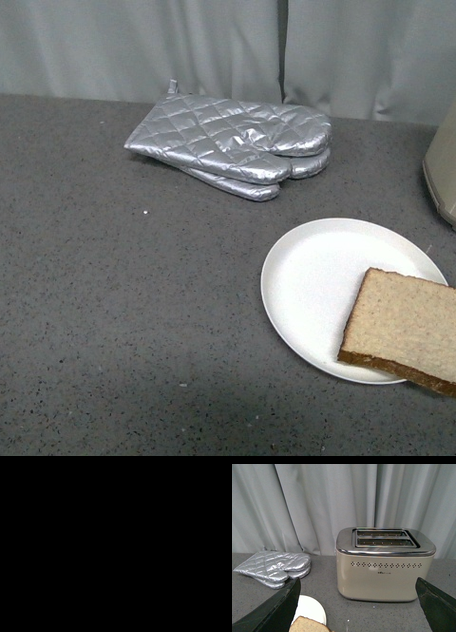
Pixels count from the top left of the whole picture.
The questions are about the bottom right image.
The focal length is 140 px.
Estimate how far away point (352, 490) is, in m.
0.485
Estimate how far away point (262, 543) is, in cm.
63.2
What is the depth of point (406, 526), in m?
0.561
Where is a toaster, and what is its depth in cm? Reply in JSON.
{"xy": [386, 586], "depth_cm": 36.3}
